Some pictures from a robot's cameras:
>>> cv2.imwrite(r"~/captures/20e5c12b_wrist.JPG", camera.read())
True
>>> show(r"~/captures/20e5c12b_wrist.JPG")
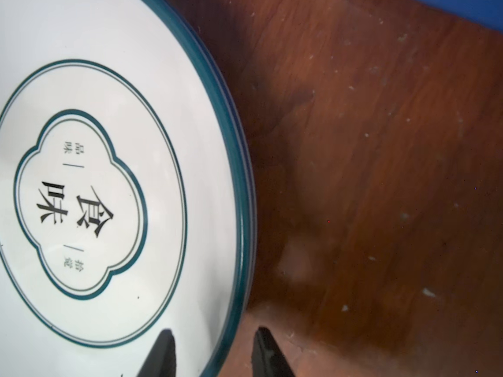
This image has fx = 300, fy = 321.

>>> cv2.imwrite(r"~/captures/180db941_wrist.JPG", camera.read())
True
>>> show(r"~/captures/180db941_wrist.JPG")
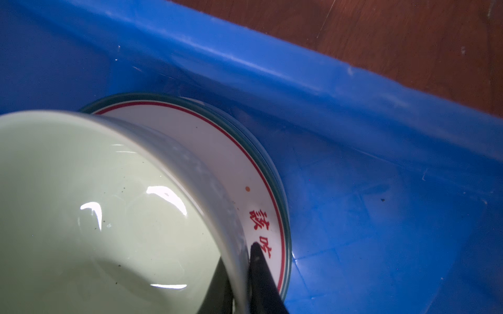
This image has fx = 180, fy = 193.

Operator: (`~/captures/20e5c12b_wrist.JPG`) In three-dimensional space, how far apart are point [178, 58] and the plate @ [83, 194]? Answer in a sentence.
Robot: I'd say 3.2 inches.
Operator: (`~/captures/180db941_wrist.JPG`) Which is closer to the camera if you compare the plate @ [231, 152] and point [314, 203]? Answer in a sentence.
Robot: Pretty sure it's the plate @ [231, 152].
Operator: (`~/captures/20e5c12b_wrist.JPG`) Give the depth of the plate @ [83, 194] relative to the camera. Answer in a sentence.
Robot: It's about 5.3 inches away.
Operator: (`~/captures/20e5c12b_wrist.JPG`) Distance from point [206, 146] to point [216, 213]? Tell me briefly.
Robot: approx 0.9 inches
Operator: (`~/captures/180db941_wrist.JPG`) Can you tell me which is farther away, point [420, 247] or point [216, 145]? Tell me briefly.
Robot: Point [420, 247].
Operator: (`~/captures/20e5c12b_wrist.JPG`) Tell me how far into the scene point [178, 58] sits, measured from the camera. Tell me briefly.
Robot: Estimated at 3.9 inches.
